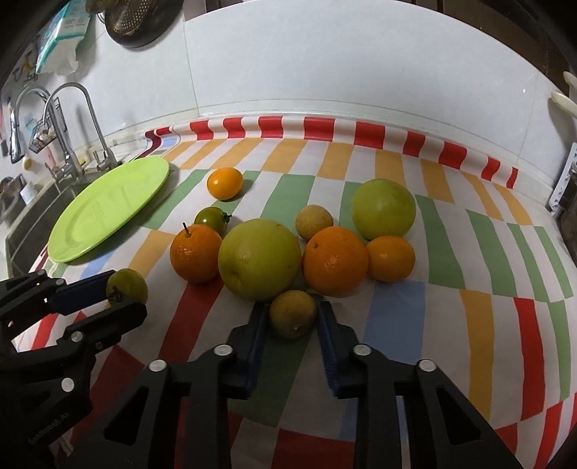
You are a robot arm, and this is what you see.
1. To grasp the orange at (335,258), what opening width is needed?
Maybe 3.9 centimeters.
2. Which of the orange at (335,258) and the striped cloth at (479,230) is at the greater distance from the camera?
The striped cloth is further away.
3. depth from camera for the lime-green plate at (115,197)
It's roughly 24.1 centimeters from the lens.
